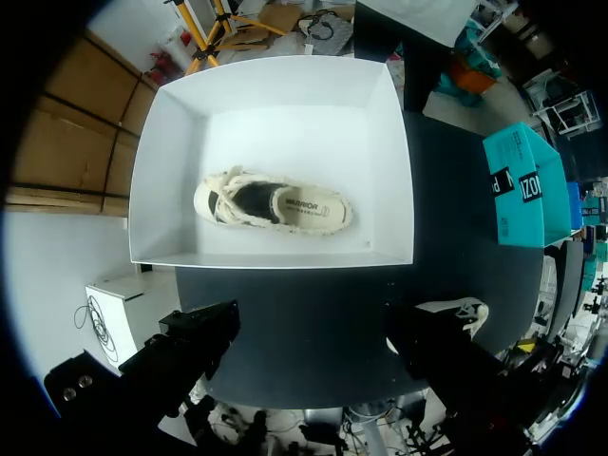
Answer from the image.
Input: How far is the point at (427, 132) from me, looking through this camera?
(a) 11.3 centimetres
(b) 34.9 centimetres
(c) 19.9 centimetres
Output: (b) 34.9 centimetres
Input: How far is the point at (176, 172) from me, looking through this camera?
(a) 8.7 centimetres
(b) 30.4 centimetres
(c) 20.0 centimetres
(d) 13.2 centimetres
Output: (b) 30.4 centimetres
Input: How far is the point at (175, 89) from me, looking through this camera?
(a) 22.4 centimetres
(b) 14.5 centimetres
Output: (a) 22.4 centimetres
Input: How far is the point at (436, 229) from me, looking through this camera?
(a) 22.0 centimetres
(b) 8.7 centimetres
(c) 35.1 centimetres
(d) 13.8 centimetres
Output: (c) 35.1 centimetres
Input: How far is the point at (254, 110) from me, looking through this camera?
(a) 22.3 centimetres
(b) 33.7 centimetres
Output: (b) 33.7 centimetres
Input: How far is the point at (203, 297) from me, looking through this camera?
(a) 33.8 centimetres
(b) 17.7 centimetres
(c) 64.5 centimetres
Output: (a) 33.8 centimetres
